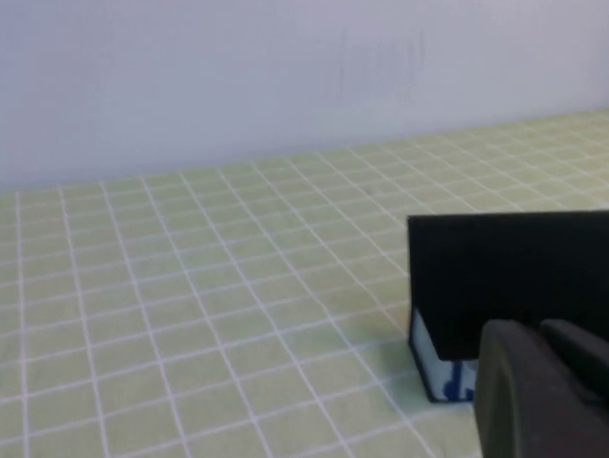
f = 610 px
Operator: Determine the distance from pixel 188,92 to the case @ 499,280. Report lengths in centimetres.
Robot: Close to 45.2 centimetres.
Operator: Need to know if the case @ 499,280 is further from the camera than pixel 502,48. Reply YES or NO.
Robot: NO
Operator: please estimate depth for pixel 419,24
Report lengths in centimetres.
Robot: Depth: 83.1 centimetres.
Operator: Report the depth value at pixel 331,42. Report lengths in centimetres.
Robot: Maybe 79.2 centimetres.
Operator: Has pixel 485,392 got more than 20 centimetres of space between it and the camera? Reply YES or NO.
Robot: NO
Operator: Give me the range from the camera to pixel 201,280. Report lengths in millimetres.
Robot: 541 millimetres.
